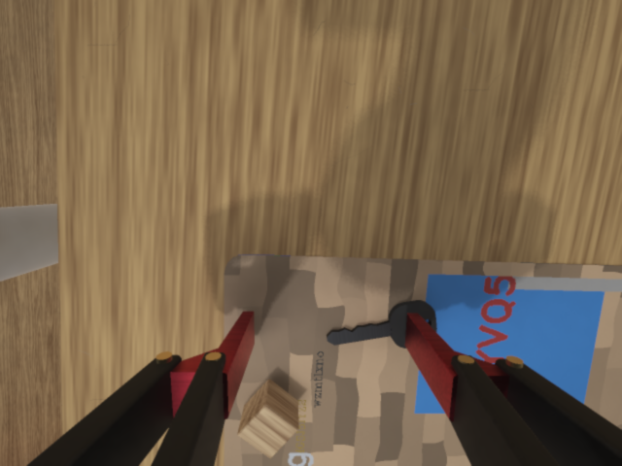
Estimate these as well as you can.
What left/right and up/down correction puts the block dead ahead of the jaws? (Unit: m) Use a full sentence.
To face the block head-on, the hand should translate 0.026 m left and 0.034 m down.
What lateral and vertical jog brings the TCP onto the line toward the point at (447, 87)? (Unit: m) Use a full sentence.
The sideways and vertical offset from the gripper's axis to the point at (447, 87) is 0.050 m right and 0.105 m up.
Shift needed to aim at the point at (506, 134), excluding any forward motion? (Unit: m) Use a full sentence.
Depth aside, aligning with the point at (506, 134) needs a move of 0.078 m right and 0.085 m up.
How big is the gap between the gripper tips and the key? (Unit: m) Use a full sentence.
The Euclidean distance from the gripper fingertips to the key is 0.028 m.
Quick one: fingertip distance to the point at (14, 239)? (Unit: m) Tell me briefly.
Distance from the fingertips to the point at (14, 239): 0.421 m.
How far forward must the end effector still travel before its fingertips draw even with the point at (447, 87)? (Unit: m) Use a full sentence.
Only counting the approach direction, the point at (447, 87) is forward of the fingertip plane by 0.012 m.
